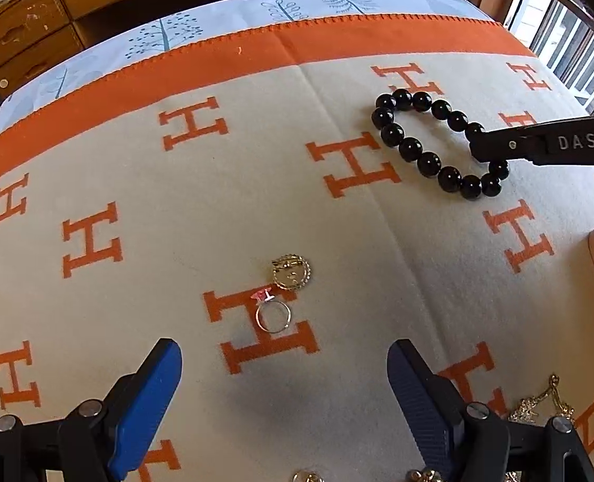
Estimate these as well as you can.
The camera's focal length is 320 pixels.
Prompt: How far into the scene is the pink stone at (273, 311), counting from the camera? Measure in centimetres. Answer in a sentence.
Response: In camera coordinates, the pink stone at (273, 311) has a depth of 15.8 centimetres.

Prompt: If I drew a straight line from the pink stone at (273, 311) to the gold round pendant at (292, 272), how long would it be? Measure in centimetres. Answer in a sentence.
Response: Measured in 3D, the distance from the pink stone at (273, 311) to the gold round pendant at (292, 272) is 2.2 centimetres.

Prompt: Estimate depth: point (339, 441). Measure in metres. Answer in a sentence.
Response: The camera sees point (339, 441) at a depth of 0.132 metres.

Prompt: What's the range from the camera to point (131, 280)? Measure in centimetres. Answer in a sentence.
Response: Point (131, 280) has a depth from the camera of 16.4 centimetres.

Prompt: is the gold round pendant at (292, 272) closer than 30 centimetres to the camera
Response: Yes.

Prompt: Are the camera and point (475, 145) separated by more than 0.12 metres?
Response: Yes.

